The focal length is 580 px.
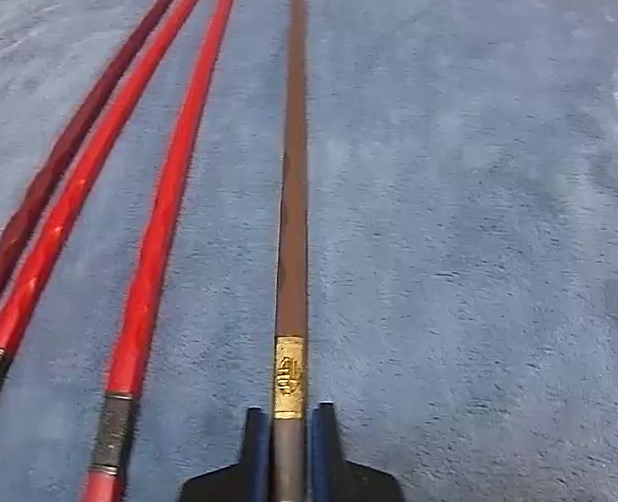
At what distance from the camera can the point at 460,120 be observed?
17.5cm

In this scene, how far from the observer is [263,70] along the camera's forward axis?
199 millimetres

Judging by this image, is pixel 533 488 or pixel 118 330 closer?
pixel 533 488

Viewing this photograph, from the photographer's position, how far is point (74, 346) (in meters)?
0.141

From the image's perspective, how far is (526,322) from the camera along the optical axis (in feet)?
0.439

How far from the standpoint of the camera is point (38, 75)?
21.7 centimetres

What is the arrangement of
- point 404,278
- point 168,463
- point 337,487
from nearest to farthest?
point 337,487, point 168,463, point 404,278

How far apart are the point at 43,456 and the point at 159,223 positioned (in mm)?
70

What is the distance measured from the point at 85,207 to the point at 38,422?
0.226ft

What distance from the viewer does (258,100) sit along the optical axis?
18.9 cm

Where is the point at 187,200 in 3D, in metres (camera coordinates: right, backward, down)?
(-0.035, -0.167, -0.015)

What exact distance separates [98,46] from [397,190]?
14.6cm

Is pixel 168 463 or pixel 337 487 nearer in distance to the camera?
pixel 337 487

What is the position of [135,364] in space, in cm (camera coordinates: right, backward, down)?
(-4.1, -13.2, 2.7)

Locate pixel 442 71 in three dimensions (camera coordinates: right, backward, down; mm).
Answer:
(46, -190, -62)

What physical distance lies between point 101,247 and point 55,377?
0.041 m

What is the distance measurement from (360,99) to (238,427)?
11.1 cm

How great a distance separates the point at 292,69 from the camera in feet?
0.646

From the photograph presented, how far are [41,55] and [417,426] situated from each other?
8.43 inches

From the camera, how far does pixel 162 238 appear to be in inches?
6.09

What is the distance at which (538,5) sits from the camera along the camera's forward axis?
0.699ft

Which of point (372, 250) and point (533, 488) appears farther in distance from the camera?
point (372, 250)

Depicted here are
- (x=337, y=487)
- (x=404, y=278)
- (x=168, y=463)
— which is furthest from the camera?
(x=404, y=278)
